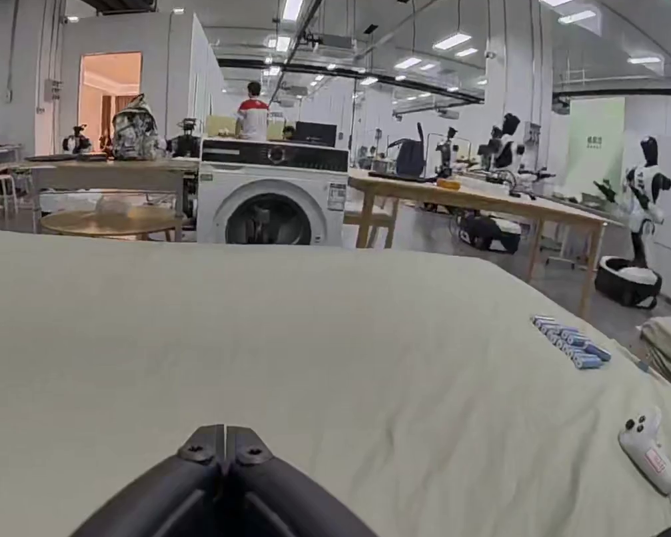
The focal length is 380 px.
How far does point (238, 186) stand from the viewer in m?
1.408

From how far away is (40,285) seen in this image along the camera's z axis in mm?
540

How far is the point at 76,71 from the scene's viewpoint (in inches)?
188.55

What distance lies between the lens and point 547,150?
594.3 centimetres

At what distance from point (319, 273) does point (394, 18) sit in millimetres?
9895

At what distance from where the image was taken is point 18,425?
0.255m

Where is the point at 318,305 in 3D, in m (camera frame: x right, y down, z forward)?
(-0.029, 0.065, 0.676)

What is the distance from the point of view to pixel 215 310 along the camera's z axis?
587mm

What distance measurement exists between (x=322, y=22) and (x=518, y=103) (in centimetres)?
502.6

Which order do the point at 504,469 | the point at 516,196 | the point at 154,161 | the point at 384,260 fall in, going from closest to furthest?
the point at 504,469
the point at 384,260
the point at 154,161
the point at 516,196

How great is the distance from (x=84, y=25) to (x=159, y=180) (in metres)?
5.936

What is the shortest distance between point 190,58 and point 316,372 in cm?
650.6

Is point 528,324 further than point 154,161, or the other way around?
point 154,161

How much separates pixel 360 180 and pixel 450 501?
4.487 feet

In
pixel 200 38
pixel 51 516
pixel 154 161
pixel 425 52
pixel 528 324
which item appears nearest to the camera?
pixel 51 516

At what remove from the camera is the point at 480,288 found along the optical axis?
910mm

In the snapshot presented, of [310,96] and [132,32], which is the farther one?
[310,96]

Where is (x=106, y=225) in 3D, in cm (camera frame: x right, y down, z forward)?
(-105.2, -20.5, 152.2)

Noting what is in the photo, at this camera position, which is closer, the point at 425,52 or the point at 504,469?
the point at 504,469

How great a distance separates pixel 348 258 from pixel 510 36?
688.9cm

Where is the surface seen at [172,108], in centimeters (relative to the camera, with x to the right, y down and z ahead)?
(-256.6, -270.1, 549.2)

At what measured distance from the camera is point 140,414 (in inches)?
12.94

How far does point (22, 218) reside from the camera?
3.014m
